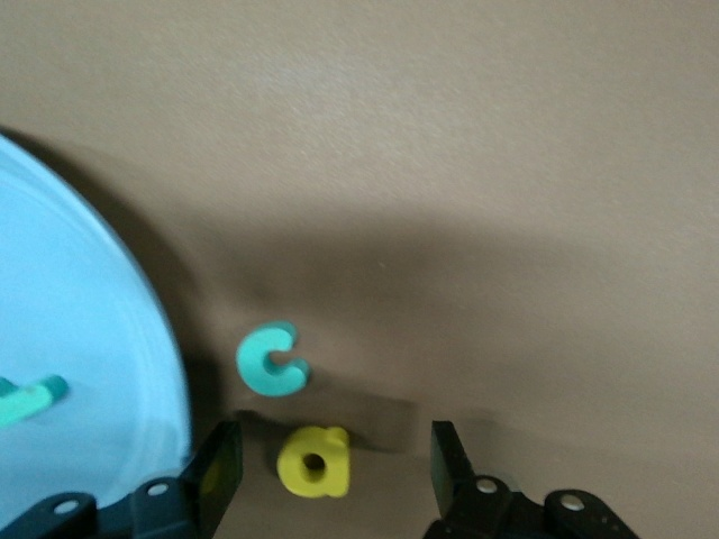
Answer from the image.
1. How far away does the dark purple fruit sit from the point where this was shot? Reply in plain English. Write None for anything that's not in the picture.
None
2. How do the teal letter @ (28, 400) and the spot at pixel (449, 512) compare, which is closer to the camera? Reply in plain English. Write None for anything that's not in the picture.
the spot at pixel (449, 512)
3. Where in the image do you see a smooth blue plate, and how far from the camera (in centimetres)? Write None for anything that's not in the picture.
(66, 325), 14.6 cm
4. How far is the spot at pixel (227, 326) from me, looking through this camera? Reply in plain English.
15.3 cm, roughly.
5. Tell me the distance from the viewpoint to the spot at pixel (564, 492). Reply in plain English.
The spot at pixel (564, 492) sits about 10.5 cm away.
